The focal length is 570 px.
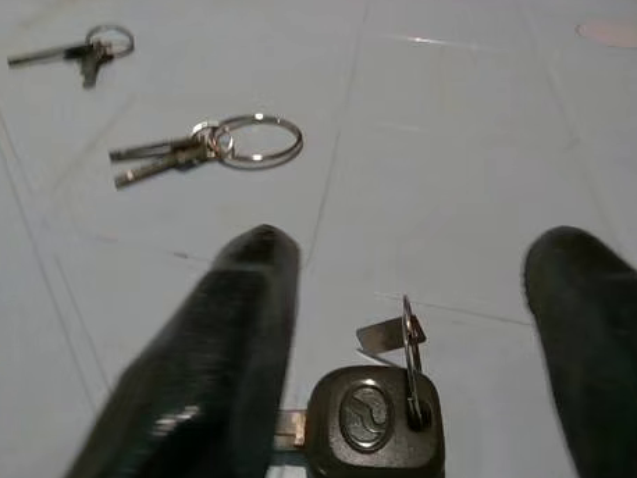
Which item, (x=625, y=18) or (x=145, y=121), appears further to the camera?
(x=625, y=18)

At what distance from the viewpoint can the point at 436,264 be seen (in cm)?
19.7

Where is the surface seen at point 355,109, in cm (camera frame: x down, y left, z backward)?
(-6.6, -1.9, -28.5)

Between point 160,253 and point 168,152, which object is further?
point 168,152

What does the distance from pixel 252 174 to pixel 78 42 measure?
192mm

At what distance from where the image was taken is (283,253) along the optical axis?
91 mm

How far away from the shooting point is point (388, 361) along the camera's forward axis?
165mm

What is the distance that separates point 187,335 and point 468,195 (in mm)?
179

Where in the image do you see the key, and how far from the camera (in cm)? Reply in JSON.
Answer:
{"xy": [370, 417], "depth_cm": 14.2}

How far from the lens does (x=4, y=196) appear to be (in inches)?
9.27

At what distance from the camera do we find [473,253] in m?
0.201

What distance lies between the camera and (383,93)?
0.975 ft

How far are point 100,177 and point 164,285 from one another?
0.251 feet

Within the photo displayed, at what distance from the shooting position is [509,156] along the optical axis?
0.249m

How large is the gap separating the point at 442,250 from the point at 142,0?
0.329 meters

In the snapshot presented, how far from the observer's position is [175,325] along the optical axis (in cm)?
7.2

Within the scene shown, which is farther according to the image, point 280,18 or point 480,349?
point 280,18

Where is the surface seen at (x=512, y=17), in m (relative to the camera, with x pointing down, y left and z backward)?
(-0.159, -0.139, -0.389)
